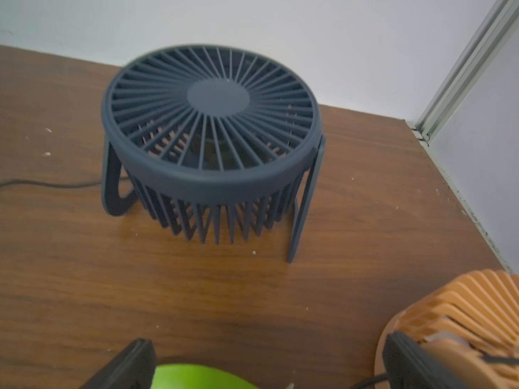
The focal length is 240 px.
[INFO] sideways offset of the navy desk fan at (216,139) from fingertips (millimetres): left: 27
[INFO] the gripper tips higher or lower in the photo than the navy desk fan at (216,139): lower
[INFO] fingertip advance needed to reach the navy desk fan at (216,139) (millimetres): 79
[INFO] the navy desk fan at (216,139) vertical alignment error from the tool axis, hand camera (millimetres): up: 62
